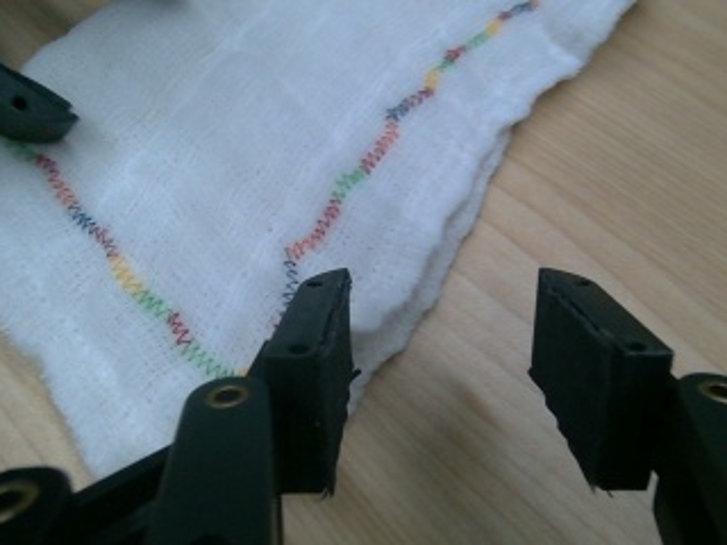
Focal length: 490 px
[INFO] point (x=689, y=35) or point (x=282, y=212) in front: point (x=282, y=212)
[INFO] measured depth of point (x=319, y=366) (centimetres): 7.0
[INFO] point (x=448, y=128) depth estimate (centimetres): 15.6
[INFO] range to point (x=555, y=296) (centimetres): 8.5
